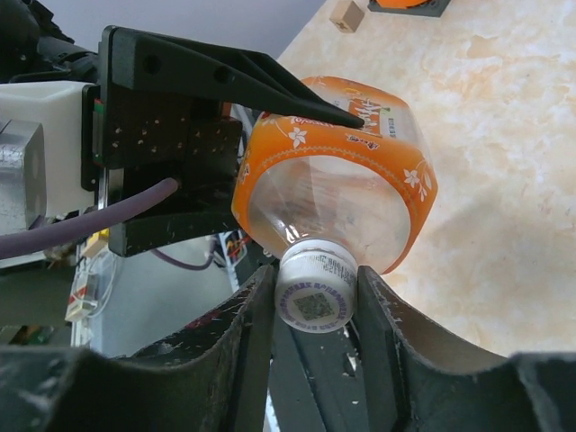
How much further along its pointing direction must the tool tip go to reach the level of the squat orange tea bottle at (337, 188) (centimeters)? Just the number.
3.9
What lateral offset separates the squat orange tea bottle at (337, 188) from the gripper's fingertips (centimeters)?
0.8 to the right
How far away from the viewer does the white cap at (315, 292) sit (centimeters)? Just the number.
13.4
